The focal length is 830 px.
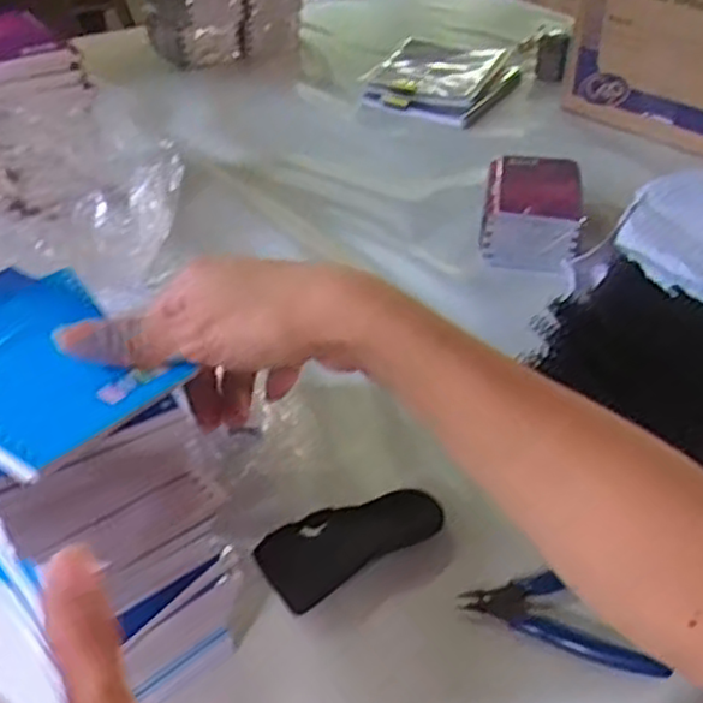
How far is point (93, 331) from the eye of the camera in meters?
0.342

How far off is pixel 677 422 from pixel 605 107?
0.550 meters

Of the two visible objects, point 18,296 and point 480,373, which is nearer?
point 480,373

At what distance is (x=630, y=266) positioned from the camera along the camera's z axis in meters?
0.634

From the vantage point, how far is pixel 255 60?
1232 mm

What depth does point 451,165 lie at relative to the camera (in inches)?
40.69

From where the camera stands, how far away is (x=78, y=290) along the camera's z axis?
40.6cm

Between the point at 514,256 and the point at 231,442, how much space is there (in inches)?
14.80

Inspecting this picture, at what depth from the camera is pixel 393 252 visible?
0.821 metres

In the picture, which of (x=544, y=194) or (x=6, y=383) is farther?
(x=544, y=194)

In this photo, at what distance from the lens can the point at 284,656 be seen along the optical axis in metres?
0.470

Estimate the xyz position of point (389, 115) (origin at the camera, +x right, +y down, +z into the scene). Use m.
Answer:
(0.051, -0.302, 1.079)

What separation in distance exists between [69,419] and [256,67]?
3.297 feet

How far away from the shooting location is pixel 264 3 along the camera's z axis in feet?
3.852

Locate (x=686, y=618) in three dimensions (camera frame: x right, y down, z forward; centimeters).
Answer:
(12.9, 10.3, 30.7)

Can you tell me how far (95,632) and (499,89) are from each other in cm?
110.0

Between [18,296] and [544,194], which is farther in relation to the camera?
[544,194]

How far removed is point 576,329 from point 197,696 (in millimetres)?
379

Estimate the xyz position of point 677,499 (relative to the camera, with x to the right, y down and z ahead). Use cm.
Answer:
(12.6, 5.7, 31.1)

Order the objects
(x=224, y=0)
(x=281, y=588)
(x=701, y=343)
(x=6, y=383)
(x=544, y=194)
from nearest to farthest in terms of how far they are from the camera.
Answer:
(x=6, y=383), (x=281, y=588), (x=701, y=343), (x=544, y=194), (x=224, y=0)

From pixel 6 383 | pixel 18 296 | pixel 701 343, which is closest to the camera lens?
pixel 6 383

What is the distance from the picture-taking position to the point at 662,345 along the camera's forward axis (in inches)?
24.08

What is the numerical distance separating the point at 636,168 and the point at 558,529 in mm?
809
